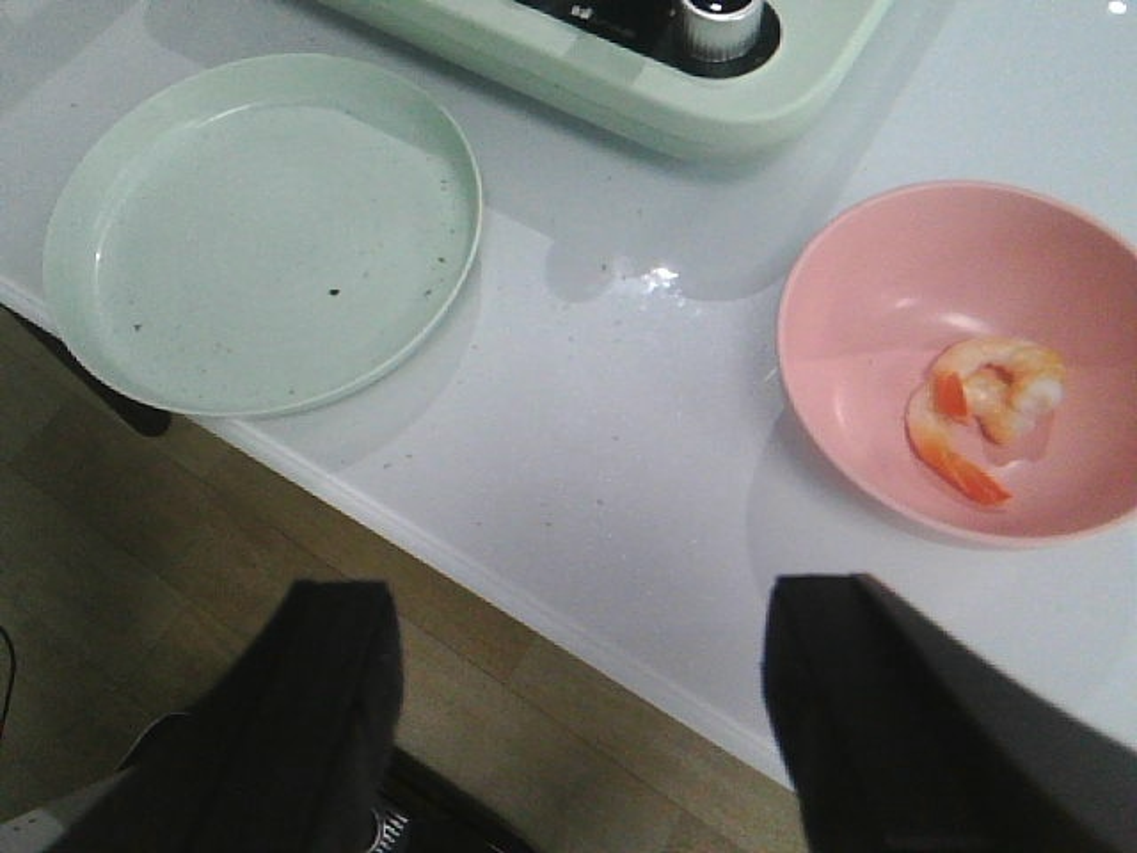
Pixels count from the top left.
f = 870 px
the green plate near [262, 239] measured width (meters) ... 0.182
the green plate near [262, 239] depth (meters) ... 0.388
